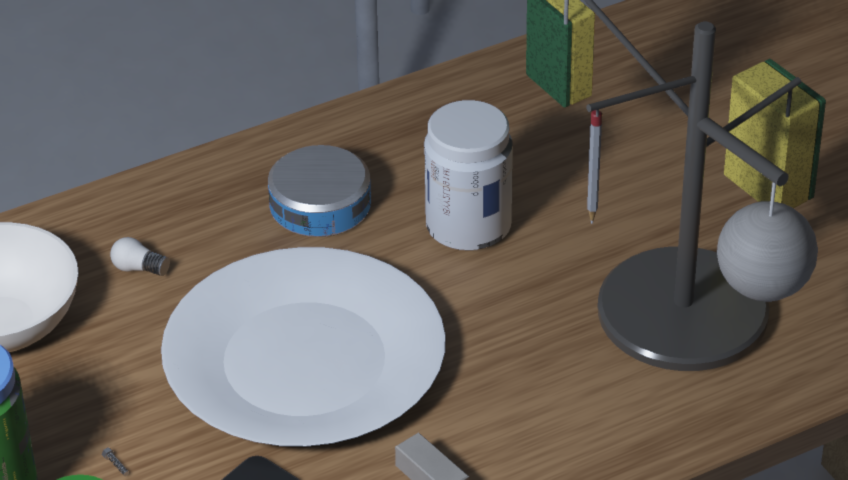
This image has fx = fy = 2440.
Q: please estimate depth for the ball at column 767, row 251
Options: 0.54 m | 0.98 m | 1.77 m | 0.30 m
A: 1.77 m
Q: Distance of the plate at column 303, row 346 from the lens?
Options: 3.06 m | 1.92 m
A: 1.92 m
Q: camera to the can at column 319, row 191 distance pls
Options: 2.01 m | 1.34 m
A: 2.01 m
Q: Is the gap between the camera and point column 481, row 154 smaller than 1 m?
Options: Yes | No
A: No
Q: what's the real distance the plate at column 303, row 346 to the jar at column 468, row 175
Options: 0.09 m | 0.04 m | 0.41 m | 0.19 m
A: 0.19 m
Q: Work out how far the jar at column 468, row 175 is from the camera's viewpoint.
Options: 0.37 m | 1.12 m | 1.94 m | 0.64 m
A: 1.94 m
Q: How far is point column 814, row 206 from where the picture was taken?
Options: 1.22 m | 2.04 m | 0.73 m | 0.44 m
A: 2.04 m
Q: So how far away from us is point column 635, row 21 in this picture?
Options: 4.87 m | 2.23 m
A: 2.23 m
